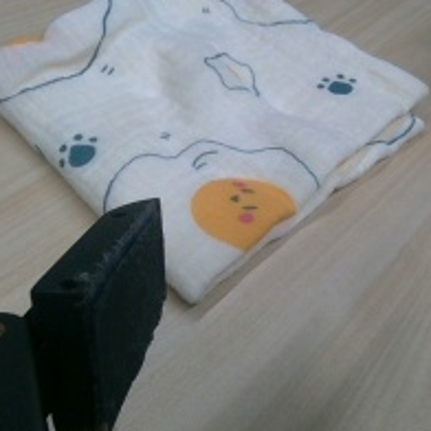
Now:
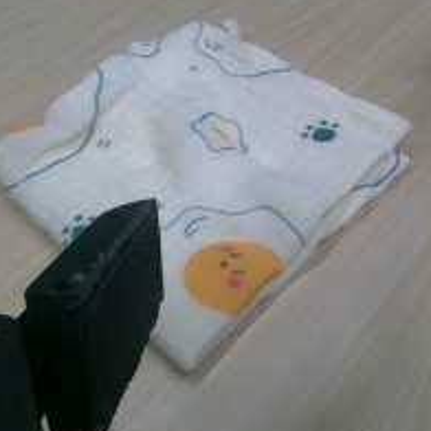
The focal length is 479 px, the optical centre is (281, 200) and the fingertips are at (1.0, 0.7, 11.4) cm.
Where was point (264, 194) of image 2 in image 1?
[280, 136]
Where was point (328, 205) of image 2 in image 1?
[346, 153]
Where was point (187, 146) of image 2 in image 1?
[199, 80]
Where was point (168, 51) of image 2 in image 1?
out of view
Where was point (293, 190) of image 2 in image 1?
[310, 134]
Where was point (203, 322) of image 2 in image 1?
[211, 252]
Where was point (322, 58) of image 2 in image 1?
[338, 20]
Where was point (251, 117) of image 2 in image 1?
[265, 63]
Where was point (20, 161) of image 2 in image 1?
[16, 74]
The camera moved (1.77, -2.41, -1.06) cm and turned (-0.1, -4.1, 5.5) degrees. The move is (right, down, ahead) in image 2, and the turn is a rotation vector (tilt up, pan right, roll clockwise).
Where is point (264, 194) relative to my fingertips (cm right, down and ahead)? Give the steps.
In image 1: (280, 136)
Lens distortion: small
With the camera's turn undone = (280, 136) rotated by (0.1, 4.1, -5.5) degrees = (308, 134)
Shift in y = 134 − 194 = -60 px
Pixels from centre = 134 − 200 = -66 px
Depth = (focal length × move down − pixels from centre × move ahead) / shift = (479 × (-2.41) − (-66) × (-1.06)) / (-60) = (-1154.39 − 69.96) / (-60) = -1224.35 / (-60) = 20.4 cm
Right of the camera = (x − centre x) × depth / focal length = (264 − 281) × 20.4 / 479 = -0.7 cm
Down from the camera = (y − centre y) × depth / focal length = (194 − 200) × 20.4 / 479 = -0.3 cm
From the fingertips = (right, down, depth) − fingertips = (-0.7, -0.3, 20.4) − (1.0, 0.7, 11.4) = (-1.7, -1.0, 9.0) cm
Between the fingers? no
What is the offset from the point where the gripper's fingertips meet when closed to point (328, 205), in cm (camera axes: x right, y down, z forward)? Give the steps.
In image 1: (346, 153)
Lens distortion: small
With the camera's turn undone = (346, 153) rotated by (0.1, 4.1, -5.5) degrees = (376, 144)
Shift in y = 144 − 205 = -61 px
Pixels from centre = 144 − 200 = -56 px
Depth = (focal length × move down − pixels from centre × move ahead) / shift = (479 × (-2.41) − (-56) × (-1.06)) / (-61) = (-1154.39 − 59.36) / (-61) = -1213.75 / (-61) = 19.9 cm
Right of the camera = (x − centre x) × depth / focal length = (328 − 281) × 19.9 / 479 = 2.0 cm
Down from the camera = (y − centre y) × depth / focal length = (205 − 200) × 19.9 / 479 = 0.2 cm
From the fingertips = (right, down, depth) − fingertips = (2.0, 0.2, 19.9) − (1.0, 0.7, 11.4) = (1.0, -0.5, 8.5) cm
Between the fingers? no
